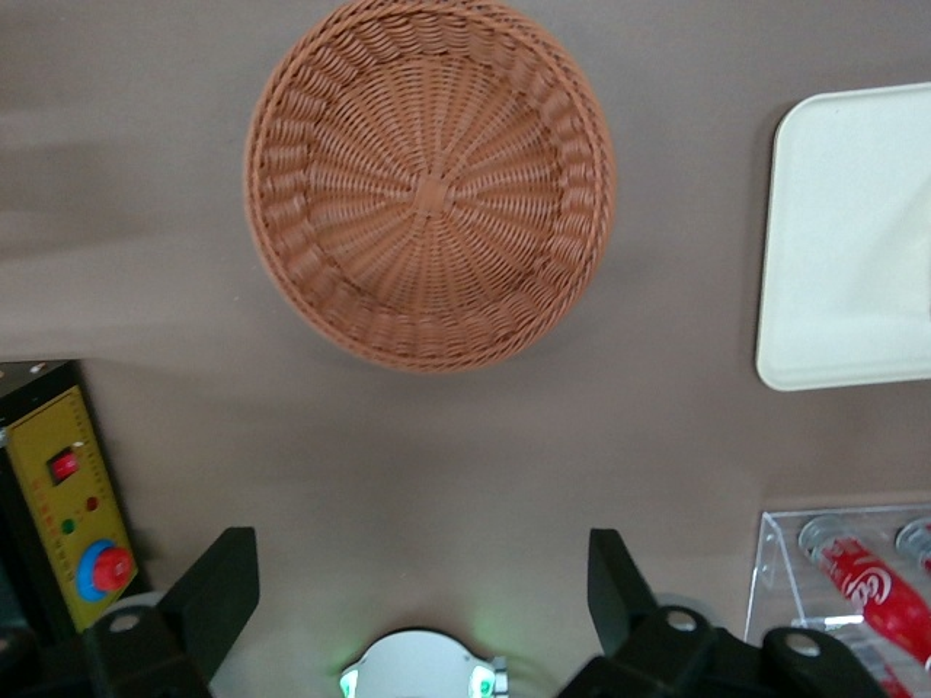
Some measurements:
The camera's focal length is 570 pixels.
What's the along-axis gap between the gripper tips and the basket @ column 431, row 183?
34.5 centimetres along the approach axis.
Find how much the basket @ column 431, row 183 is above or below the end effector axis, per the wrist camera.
Just 14.4 centimetres up.
